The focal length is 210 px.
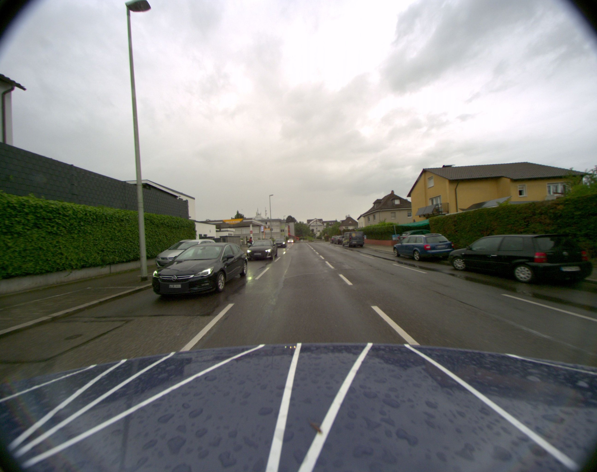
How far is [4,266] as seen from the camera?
6080 mm

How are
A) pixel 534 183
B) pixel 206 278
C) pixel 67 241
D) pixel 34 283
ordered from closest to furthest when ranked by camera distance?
pixel 206 278 → pixel 34 283 → pixel 67 241 → pixel 534 183

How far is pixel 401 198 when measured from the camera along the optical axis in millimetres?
42701

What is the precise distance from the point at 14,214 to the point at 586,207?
18.5m

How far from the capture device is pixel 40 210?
6.88 metres

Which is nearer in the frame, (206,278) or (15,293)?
(206,278)

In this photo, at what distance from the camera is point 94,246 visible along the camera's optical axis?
8.67 meters

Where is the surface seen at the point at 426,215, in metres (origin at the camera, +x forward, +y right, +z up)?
(26.46, 15.98, 2.85)

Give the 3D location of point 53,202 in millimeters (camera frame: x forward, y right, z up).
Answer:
(7950, -9338, 1363)

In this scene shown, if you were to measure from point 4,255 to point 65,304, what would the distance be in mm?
2738

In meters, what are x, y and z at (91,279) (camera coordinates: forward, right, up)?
(8.91, -8.86, -1.74)

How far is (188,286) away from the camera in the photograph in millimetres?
5417

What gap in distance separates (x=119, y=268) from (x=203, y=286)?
800 cm

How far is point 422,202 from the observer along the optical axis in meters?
28.5

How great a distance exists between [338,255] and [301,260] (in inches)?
167

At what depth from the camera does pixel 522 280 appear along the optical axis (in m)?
5.97

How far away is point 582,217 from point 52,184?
1943 cm

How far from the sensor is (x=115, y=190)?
34.8ft

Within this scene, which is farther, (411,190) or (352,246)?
(411,190)

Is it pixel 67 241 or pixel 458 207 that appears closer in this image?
pixel 67 241

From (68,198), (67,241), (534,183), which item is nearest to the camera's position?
(67,241)

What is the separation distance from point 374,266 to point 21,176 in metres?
14.5

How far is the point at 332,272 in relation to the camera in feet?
30.2
